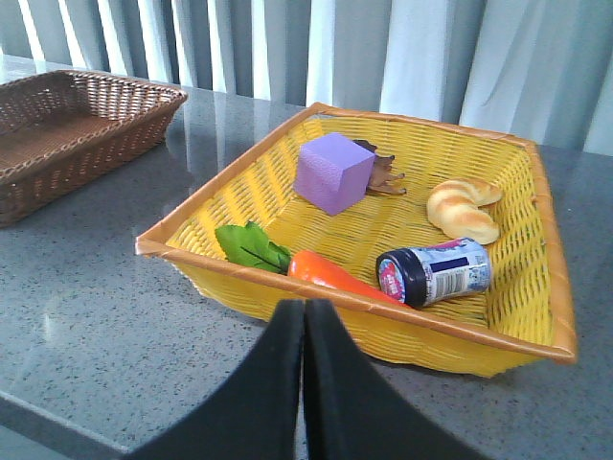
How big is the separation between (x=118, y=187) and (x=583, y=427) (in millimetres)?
496

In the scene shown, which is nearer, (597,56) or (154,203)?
(154,203)

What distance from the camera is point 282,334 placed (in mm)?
93

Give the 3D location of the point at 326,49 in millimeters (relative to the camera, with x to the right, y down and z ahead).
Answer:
(37, -277, 775)

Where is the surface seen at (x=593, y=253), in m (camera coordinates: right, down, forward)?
(0.296, 0.035, 0.486)

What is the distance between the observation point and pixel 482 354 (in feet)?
0.962

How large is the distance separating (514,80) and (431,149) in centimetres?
20.6

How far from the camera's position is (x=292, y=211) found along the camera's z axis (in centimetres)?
51.2

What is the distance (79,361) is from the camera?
339mm

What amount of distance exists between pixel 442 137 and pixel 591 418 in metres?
0.360

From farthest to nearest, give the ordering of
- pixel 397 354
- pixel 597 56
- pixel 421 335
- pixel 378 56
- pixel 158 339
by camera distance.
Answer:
pixel 378 56, pixel 597 56, pixel 158 339, pixel 397 354, pixel 421 335

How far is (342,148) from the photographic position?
508 mm

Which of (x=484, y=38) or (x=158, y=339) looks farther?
(x=484, y=38)

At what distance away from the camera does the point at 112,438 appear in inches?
11.49

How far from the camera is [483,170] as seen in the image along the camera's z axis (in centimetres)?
58.3

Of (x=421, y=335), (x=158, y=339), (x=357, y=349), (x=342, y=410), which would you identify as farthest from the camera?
(x=158, y=339)

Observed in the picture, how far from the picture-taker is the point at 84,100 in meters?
0.726

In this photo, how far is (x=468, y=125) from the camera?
2.454ft

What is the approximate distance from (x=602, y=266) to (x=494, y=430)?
0.823ft

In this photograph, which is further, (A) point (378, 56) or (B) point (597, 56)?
(A) point (378, 56)

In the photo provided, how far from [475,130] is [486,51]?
182 mm

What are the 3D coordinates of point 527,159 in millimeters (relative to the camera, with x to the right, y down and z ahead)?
(255, -67, 542)

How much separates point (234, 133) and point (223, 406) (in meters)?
0.672
